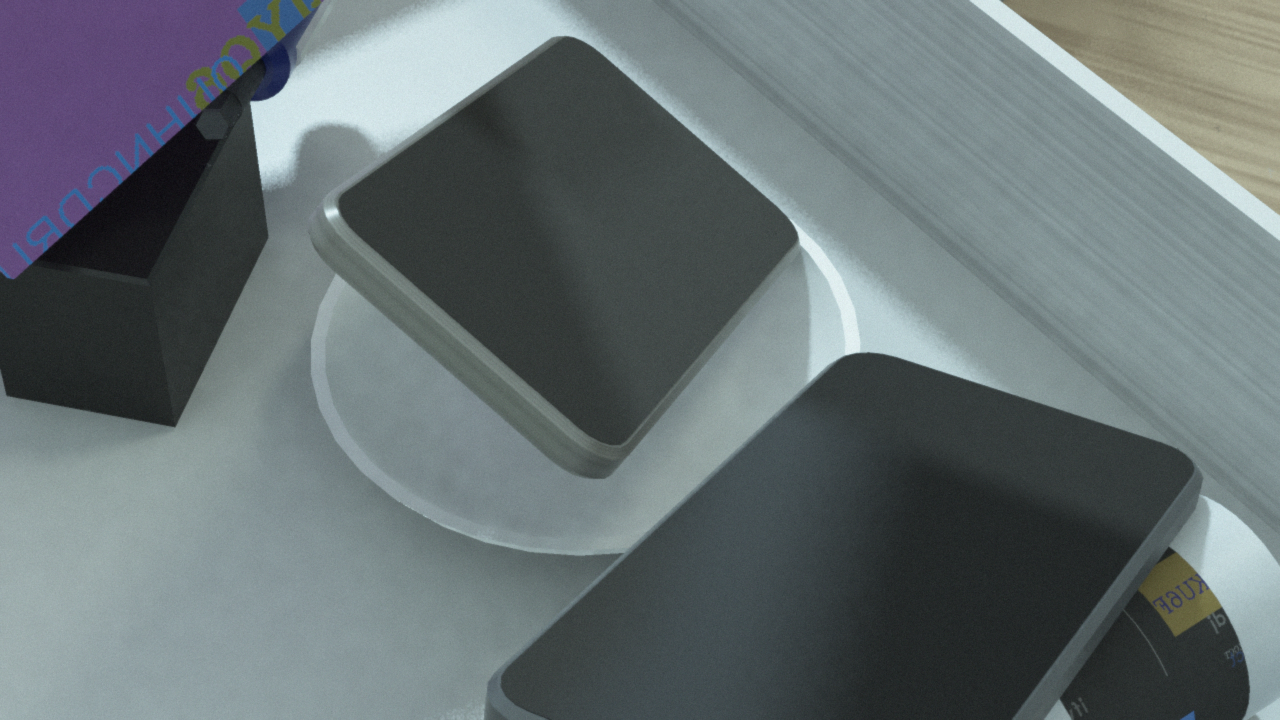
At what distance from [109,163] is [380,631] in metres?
0.108

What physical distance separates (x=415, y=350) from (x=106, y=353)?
0.065 m

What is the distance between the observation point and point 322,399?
607 millimetres

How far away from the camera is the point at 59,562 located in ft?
1.997

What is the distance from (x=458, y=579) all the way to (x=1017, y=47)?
0.516 feet

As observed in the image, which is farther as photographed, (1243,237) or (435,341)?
(1243,237)

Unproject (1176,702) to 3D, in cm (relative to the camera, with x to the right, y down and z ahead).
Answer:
(9.7, 6.2, 54.0)

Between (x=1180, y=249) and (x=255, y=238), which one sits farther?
(x=255, y=238)

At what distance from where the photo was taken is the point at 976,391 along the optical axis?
0.574 metres

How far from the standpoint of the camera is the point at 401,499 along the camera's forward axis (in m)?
0.588

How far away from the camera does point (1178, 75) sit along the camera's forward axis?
2.347 ft

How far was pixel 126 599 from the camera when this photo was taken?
602 mm

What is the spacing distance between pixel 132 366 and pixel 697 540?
164mm

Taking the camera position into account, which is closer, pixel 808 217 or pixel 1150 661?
pixel 1150 661

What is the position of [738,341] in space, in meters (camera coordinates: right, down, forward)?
(0.021, -0.004, 0.642)

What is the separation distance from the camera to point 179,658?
23.28 inches

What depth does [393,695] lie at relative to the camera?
1.917ft
